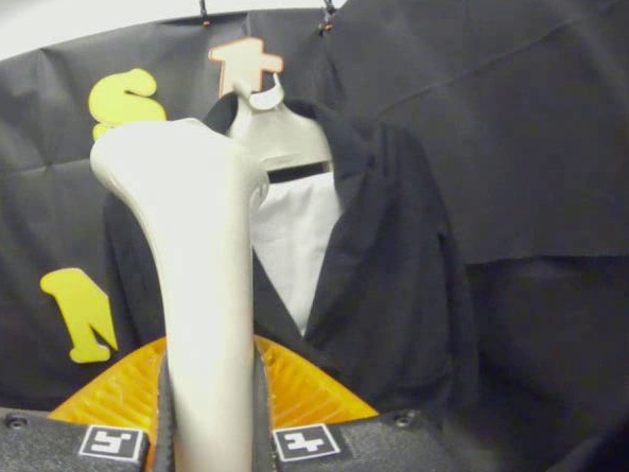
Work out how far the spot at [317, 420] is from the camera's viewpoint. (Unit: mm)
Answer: 85mm
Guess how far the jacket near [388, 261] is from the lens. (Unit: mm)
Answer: 367mm
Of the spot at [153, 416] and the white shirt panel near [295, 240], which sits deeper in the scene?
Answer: the white shirt panel near [295, 240]
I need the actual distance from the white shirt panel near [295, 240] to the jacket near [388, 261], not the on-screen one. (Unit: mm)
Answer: 108mm
